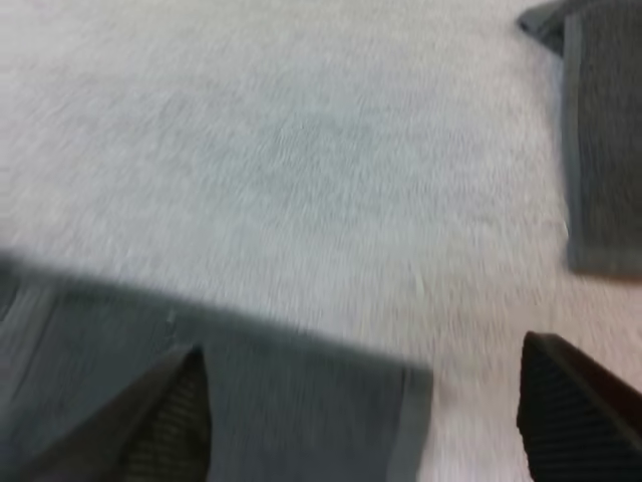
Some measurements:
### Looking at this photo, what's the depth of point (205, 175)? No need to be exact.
Maybe 35 centimetres.

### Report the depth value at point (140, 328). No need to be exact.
Roughly 33 centimetres.

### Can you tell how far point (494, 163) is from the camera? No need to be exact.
Looks like 33 centimetres.

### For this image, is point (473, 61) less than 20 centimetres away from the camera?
nope

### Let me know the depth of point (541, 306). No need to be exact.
The camera is 30 centimetres from point (541, 306).

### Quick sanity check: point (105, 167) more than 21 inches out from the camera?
nope

